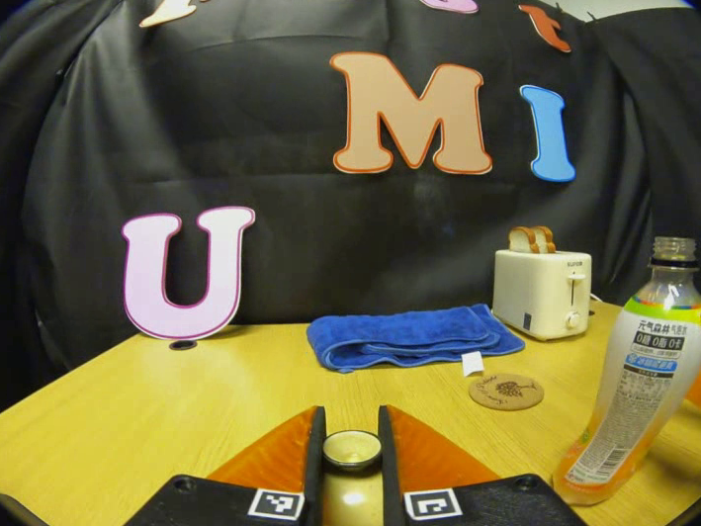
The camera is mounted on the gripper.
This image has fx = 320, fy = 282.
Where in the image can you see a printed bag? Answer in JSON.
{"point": null}
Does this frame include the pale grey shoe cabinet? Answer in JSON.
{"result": false}
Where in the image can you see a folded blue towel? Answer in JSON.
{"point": [409, 336]}
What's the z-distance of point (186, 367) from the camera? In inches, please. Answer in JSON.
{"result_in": 16.1}
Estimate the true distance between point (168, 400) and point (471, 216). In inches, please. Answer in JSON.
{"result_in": 28.1}
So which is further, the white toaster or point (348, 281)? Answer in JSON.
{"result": "point (348, 281)"}
